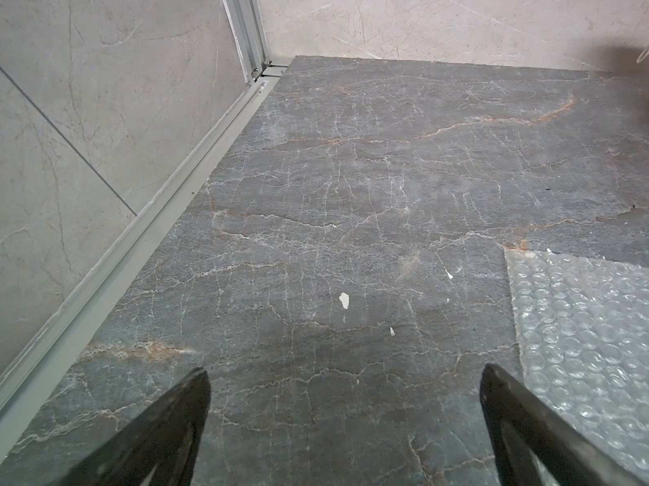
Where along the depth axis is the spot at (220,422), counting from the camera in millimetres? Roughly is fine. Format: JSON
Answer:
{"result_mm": 148}
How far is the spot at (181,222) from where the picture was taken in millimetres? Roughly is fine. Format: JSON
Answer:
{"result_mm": 234}
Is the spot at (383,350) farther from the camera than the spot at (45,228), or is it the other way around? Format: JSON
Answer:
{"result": "spot at (45,228)"}
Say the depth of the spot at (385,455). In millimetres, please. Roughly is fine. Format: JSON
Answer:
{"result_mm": 130}
